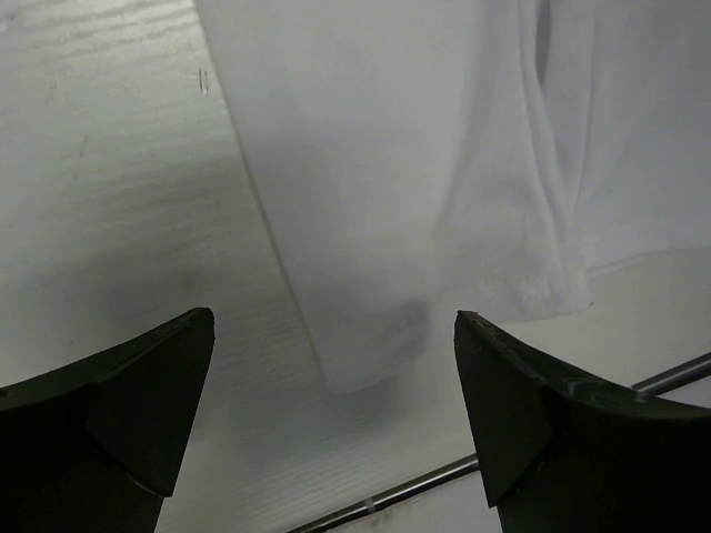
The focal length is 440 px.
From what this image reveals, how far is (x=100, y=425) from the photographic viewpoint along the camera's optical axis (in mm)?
84

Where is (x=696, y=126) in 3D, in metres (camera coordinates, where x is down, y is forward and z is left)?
(-0.064, 0.192, -0.155)

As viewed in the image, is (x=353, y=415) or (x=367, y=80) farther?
(x=353, y=415)

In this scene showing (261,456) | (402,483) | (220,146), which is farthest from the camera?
(402,483)

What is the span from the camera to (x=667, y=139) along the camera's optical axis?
19.0 centimetres

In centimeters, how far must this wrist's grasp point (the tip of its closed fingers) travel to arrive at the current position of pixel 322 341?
3.0

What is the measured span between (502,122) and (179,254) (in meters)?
0.13

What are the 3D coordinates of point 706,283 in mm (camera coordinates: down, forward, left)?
(7, 235, -196)

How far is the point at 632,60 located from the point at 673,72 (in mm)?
23

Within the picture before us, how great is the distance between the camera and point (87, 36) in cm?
11.8

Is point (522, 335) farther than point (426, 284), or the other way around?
point (522, 335)

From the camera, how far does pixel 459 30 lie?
0.15m

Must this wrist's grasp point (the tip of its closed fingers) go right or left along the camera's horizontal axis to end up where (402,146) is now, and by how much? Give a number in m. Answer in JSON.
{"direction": "right", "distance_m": 0.025}

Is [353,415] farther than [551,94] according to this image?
Yes

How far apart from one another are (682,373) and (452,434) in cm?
15.4

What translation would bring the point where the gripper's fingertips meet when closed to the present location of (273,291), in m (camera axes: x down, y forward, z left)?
(-0.009, 0.013, 0.022)

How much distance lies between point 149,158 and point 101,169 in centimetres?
1.4

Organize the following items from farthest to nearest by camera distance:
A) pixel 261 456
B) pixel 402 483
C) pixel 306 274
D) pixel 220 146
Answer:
1. pixel 402 483
2. pixel 261 456
3. pixel 306 274
4. pixel 220 146

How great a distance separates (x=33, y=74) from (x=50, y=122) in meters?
0.01

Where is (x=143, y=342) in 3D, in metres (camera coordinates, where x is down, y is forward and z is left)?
(0.018, 0.109, 0.051)

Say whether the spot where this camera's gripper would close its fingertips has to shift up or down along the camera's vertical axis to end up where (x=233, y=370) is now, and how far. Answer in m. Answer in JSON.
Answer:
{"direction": "down", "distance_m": 0.022}

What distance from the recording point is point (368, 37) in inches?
5.47

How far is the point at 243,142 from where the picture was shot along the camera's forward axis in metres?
0.14

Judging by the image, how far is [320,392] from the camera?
0.19m

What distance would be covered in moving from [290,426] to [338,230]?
8.9cm

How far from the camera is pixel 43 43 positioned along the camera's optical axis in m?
0.12

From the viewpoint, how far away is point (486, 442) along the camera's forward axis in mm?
114
